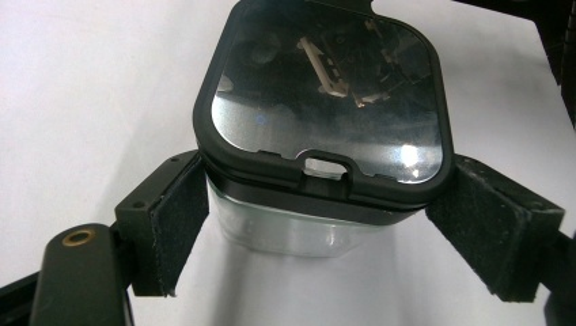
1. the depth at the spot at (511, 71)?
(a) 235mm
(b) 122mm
(a) 235mm
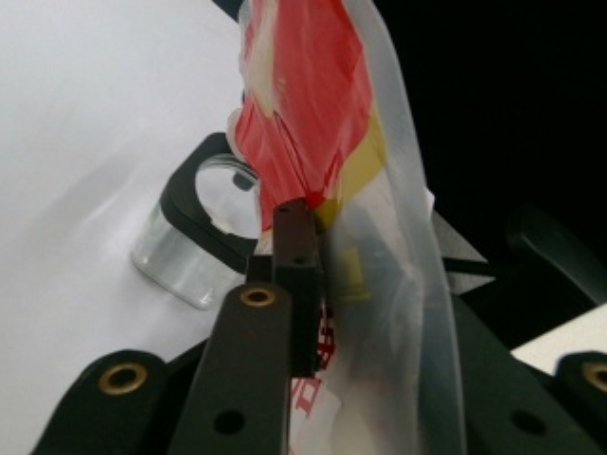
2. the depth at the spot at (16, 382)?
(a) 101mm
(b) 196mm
(b) 196mm
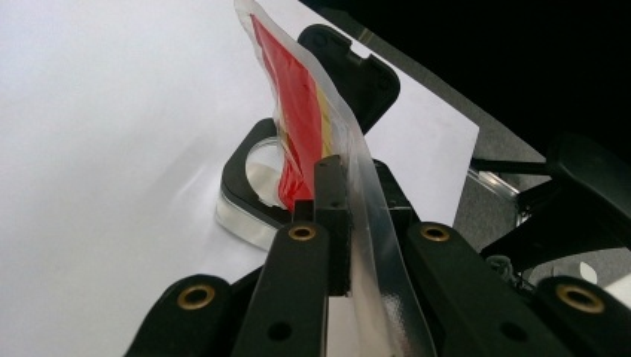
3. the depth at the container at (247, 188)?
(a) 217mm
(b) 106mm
(a) 217mm
